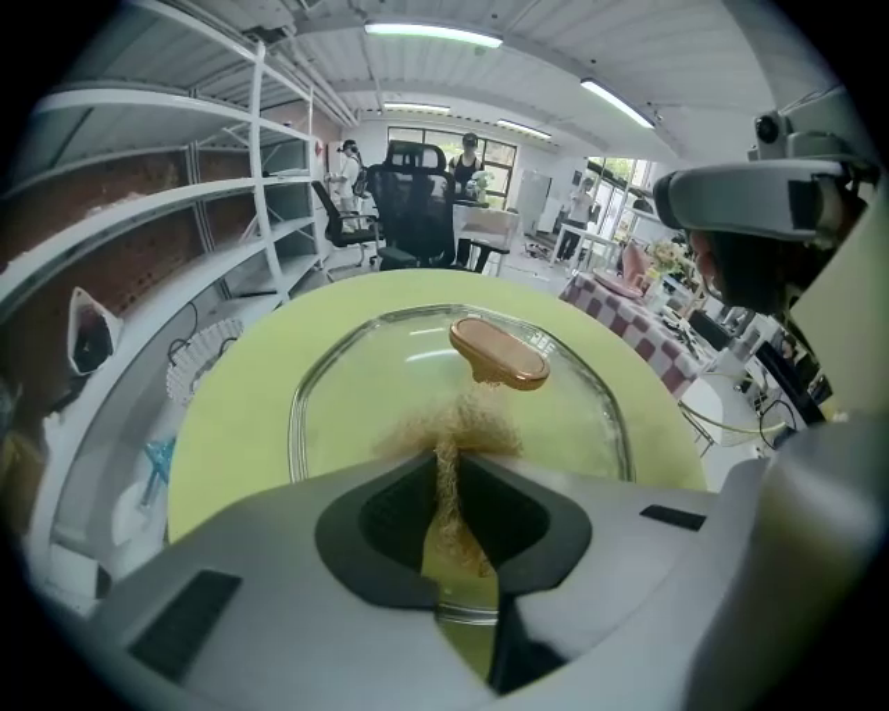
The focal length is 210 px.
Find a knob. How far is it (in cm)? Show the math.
Pixel: (497, 353)
Endpoints: (450, 331), (541, 385)
Size in pixels = √((541 − 450)² + (385 − 331)²) = 106 px
Real size ≈ 6.8 cm
Distance = focal length × real size ÷ size in pixels = 210 × 6.8 ÷ 106 = 13.5 cm
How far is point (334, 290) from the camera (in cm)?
30.8
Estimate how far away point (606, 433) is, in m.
0.166
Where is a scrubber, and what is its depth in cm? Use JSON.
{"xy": [459, 424], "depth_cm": 11.1}
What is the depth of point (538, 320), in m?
0.312
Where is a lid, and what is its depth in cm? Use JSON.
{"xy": [361, 403], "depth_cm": 16.9}
